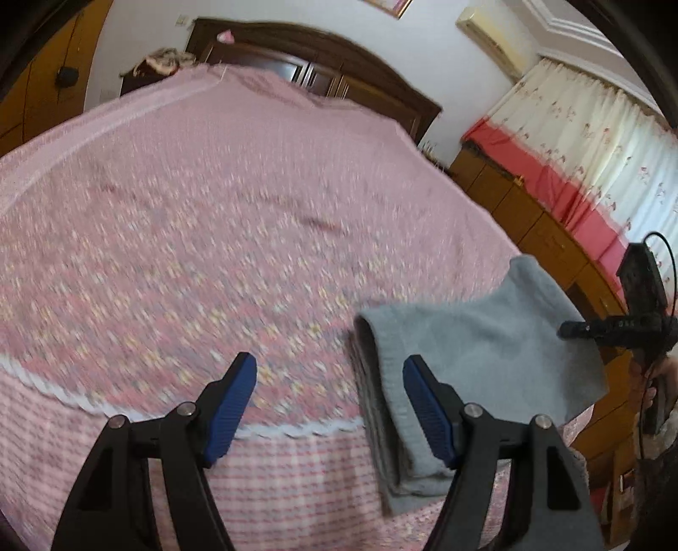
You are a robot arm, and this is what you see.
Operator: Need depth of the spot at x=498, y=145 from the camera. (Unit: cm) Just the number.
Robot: 167.6
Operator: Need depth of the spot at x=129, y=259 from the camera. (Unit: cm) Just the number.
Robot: 17.4
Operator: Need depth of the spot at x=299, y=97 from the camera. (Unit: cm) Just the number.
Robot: 114.8
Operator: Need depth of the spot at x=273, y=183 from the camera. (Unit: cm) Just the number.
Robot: 34.9
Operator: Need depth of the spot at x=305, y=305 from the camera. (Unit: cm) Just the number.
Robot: 22.3
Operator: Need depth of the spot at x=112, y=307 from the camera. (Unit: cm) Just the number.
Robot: 14.3
